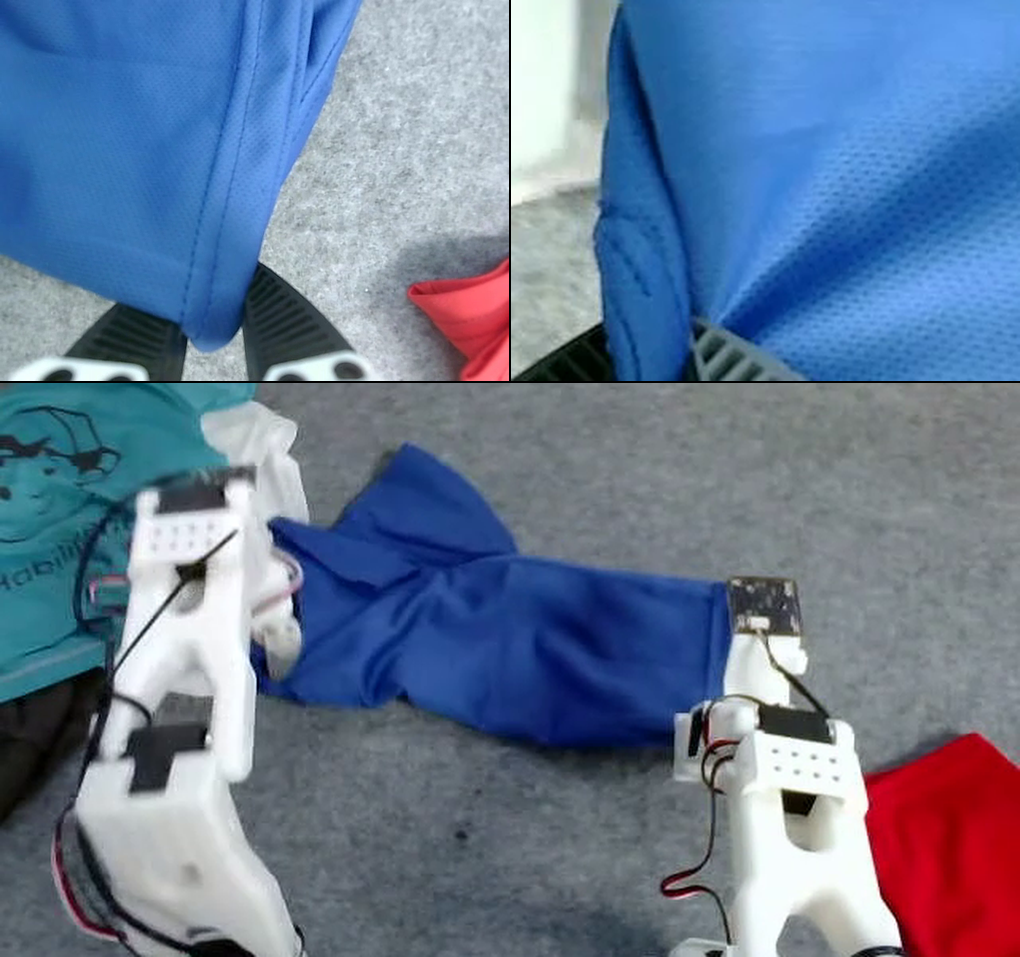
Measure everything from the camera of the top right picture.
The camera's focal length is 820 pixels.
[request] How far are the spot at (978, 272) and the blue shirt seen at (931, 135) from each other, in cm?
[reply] I'd say 2.2 centimeters.
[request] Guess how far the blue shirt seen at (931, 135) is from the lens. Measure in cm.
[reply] 12.5 centimeters from the camera.
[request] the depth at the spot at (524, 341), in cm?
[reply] I'd say 14.4 centimeters.
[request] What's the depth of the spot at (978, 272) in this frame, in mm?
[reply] Somewhere near 129 millimeters.
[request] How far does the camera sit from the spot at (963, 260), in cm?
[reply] 12.9 centimeters or so.
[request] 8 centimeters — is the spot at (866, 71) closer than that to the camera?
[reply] No
